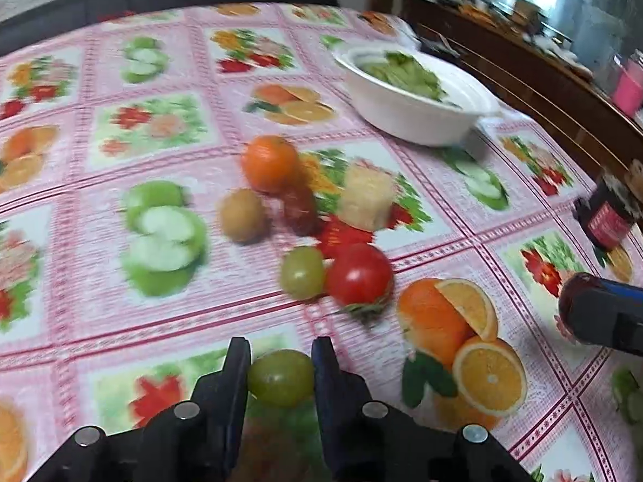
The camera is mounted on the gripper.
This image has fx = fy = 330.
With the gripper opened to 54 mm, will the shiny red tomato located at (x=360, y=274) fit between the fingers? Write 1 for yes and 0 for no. 1
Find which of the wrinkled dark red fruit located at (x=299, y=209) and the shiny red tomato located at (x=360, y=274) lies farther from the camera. The wrinkled dark red fruit
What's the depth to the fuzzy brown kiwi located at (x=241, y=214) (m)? 0.165 m
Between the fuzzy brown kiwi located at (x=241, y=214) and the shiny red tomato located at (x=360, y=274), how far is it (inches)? 2.6 in
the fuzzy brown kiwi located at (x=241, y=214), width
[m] 0.025 m
